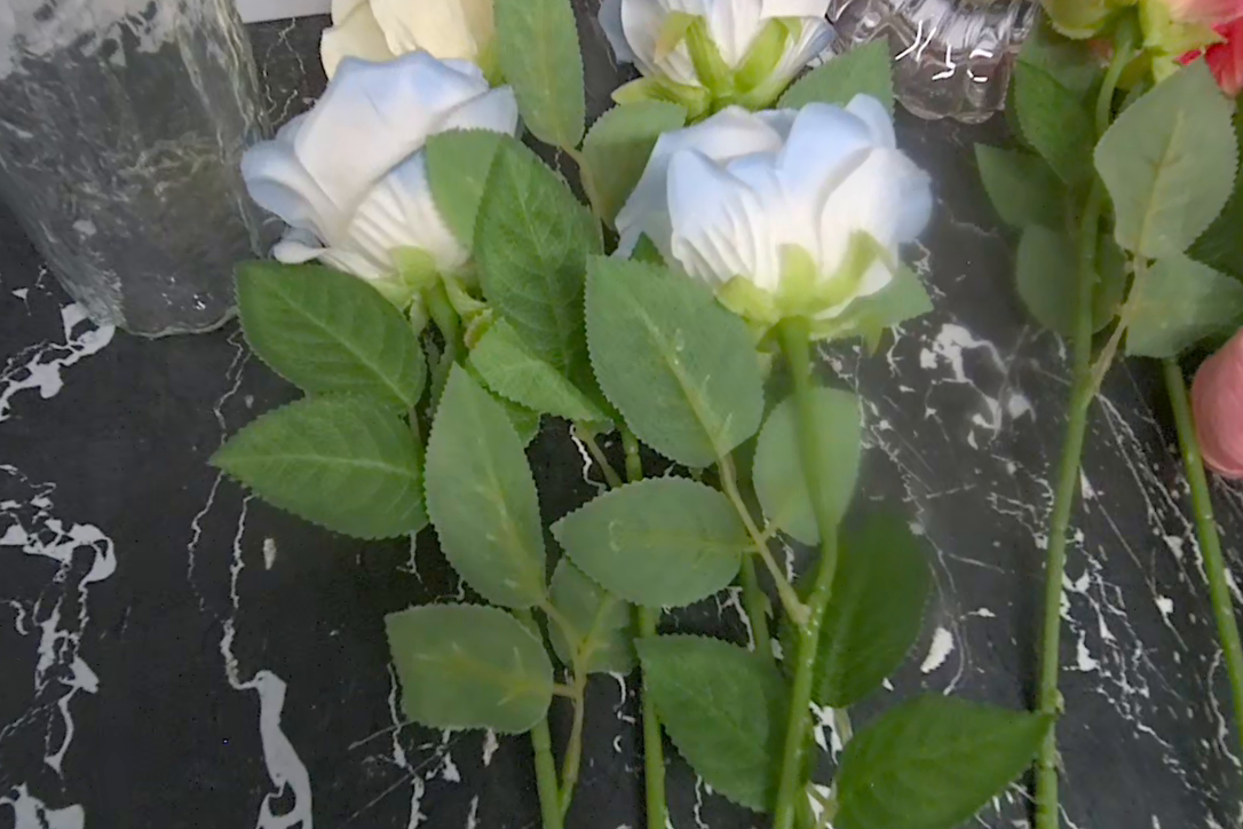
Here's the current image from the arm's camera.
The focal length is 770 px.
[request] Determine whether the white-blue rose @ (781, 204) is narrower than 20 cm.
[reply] Yes.
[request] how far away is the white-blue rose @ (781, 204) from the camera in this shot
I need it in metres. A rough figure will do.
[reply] 0.20
